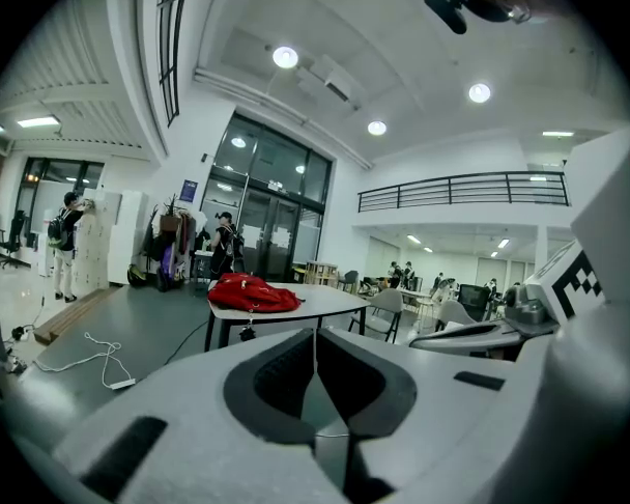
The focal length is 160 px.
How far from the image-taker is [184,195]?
98.18 inches

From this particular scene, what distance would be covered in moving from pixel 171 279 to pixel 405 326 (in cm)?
438.4

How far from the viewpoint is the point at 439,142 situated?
11.047 feet

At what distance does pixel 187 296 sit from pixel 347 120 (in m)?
5.65

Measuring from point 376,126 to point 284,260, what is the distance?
4.65m

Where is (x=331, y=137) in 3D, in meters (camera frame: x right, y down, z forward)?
(0.492, -3.473, 4.135)

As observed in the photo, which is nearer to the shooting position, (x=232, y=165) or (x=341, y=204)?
(x=232, y=165)

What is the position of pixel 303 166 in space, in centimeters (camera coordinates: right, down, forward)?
(-36.2, -264.1, 448.3)

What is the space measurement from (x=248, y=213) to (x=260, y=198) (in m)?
0.51

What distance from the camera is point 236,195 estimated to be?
11.307 ft

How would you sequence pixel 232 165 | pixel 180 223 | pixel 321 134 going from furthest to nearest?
pixel 321 134, pixel 232 165, pixel 180 223

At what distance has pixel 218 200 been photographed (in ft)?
10.49

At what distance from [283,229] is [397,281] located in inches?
153.82

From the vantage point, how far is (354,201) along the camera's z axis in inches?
212.28

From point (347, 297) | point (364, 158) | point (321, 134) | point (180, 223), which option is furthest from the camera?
point (364, 158)

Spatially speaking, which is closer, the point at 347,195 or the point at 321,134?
the point at 321,134

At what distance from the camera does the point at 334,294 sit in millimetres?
1332

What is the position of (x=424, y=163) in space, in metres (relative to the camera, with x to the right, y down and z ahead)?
(3.233, -2.630, 3.746)

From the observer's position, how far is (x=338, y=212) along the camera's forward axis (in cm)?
494.4

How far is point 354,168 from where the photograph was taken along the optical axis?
5.33 m

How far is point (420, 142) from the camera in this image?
3678 millimetres

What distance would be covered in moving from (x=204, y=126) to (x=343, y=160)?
4.28m

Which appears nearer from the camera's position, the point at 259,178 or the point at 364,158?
the point at 259,178
